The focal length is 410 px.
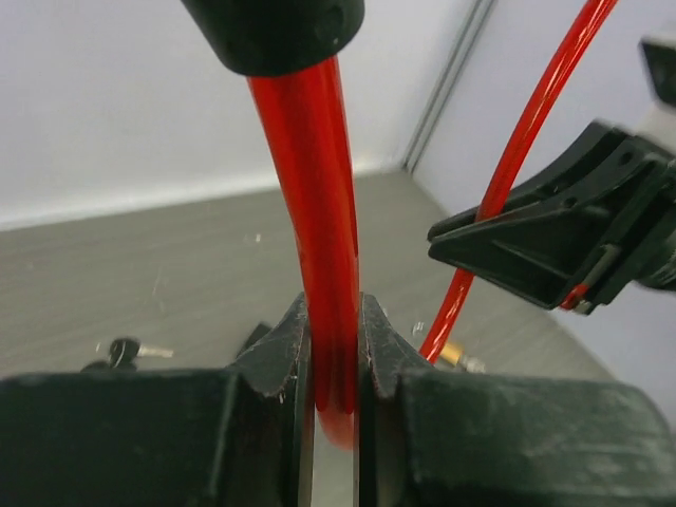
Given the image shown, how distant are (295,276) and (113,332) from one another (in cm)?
23.9

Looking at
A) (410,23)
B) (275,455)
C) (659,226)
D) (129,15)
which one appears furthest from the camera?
(410,23)

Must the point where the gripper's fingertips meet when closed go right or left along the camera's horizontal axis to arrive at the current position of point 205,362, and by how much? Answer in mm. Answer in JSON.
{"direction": "left", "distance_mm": 148}

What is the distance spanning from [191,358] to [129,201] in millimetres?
276

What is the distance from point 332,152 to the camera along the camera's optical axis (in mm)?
69

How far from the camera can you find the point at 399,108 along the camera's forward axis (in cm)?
80.3

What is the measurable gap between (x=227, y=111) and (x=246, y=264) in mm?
226

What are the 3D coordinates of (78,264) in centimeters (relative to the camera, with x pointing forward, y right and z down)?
(50.9, -32.2, 1.1)

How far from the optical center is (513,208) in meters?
0.250

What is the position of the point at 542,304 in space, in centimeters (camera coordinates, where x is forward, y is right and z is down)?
(24.9, 12.4, 3.0)

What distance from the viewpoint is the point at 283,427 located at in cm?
5.0

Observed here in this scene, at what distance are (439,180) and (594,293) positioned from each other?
678 mm

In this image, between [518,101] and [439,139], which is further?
[439,139]

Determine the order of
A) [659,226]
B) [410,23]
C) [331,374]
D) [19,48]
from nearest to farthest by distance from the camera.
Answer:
[331,374], [659,226], [19,48], [410,23]

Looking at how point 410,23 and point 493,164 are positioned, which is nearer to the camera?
point 410,23

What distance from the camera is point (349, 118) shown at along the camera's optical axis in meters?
0.747

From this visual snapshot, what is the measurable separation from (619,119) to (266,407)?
730 mm

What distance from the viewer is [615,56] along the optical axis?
587 mm

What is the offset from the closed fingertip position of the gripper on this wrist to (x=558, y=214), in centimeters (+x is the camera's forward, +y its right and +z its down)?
(7.1, 12.0, -3.9)

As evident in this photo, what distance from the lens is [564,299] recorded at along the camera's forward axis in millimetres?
242

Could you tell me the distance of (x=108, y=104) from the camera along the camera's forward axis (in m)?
0.504

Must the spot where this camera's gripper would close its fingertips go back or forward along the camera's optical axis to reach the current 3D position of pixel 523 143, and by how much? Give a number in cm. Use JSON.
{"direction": "forward", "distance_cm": 7.4}

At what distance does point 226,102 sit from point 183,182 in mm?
141

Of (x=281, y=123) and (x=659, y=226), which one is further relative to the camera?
(x=659, y=226)

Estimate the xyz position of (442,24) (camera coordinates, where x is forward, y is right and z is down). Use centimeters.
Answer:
(71.2, 18.0, -40.0)

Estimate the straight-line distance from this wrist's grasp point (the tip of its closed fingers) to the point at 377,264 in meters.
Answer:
0.513

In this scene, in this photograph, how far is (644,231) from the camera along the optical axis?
21.3cm
